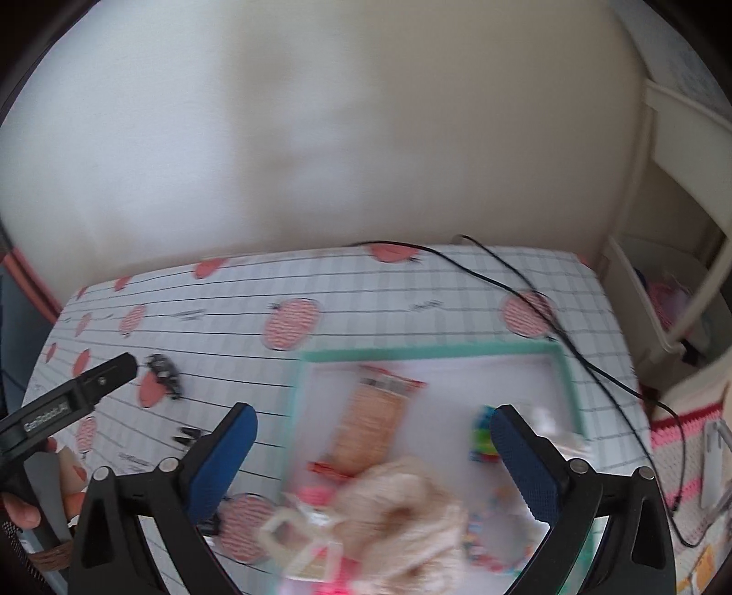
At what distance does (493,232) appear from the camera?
1.254 feet

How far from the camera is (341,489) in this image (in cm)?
15.9

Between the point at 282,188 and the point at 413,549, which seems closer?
the point at 413,549

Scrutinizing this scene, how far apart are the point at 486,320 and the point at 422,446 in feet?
0.454

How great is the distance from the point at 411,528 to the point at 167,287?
18.56 inches

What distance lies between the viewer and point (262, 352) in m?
0.275

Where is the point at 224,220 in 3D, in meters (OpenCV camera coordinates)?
(-0.255, -0.175, 0.420)

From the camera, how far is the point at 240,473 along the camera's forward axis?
0.657 ft

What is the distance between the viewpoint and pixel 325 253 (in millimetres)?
354

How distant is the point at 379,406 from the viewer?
199mm

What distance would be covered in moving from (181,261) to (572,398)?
26.85 inches

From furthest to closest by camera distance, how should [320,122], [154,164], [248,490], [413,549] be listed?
[154,164] > [320,122] > [248,490] > [413,549]

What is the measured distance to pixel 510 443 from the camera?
0.081 meters

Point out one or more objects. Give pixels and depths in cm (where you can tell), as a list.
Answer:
- car (165, 373): 23.9 cm
- black cable (540, 293)
- orange packet (373, 414): 19.6 cm

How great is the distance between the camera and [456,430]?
7.96 inches

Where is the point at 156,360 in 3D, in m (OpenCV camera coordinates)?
(-0.242, 0.044, 0.248)

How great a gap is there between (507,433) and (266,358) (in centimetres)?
24.1

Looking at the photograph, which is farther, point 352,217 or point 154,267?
point 154,267
